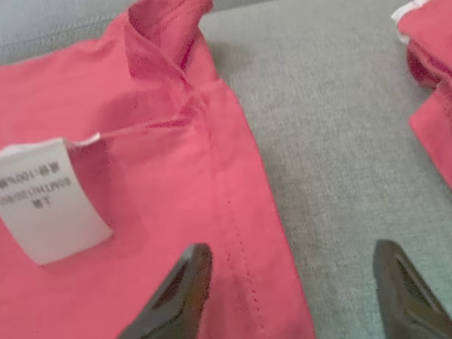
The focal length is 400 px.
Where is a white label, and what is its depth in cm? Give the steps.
Position in the image: (38, 196)
Endpoints: (16, 146), (71, 256)
Size in pixels = sqrt((71 - 16)^2 + (256 - 146)^2) = 123 px
Actual size: about 3.7 cm
Depth = focal length * actual size / size in pixels = 400 * 3.7 / 123 = 12.0 cm
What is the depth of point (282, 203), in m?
0.141
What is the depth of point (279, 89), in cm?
18.7
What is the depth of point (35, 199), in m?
0.113
